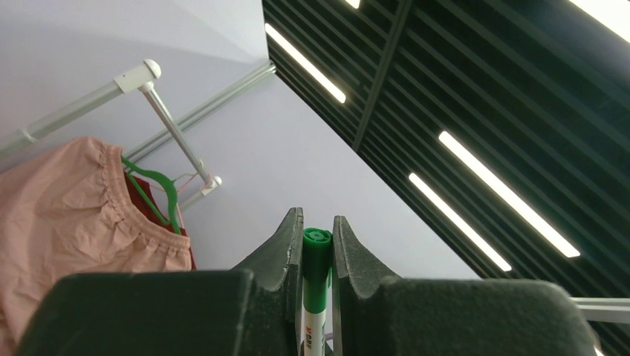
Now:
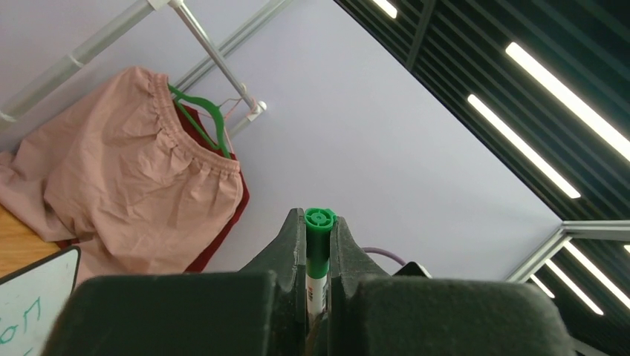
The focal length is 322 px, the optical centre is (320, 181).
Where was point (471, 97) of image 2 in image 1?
[412, 176]
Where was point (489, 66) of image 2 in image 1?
[426, 150]
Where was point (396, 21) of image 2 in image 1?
[345, 107]
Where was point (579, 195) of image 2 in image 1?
[510, 268]
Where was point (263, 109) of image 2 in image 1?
[218, 184]
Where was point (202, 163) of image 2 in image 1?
[149, 239]
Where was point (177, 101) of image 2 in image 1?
[129, 174]
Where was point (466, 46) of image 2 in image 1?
[406, 132]
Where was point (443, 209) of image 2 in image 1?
hidden
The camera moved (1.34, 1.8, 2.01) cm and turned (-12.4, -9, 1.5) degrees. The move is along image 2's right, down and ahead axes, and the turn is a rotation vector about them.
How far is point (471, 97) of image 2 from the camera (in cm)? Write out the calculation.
Match in image 1: (412, 176)
Lens distortion: small
Without the rotation = (412, 176) rotated by (12.4, 9, -1.5) degrees = (472, 99)
Shift in y = 99 - 97 = 2 px, too small to triangulate
Estimated depth ≈ 264.5 cm
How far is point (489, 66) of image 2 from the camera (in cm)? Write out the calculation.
Match in image 1: (426, 150)
Lens distortion: small
Without the rotation = (426, 150) rotated by (12.4, 9, -1.5) degrees = (491, 68)
Shift in x = 491 - 489 = 2 px, too small to triangulate
Estimated depth ≈ 226.2 cm
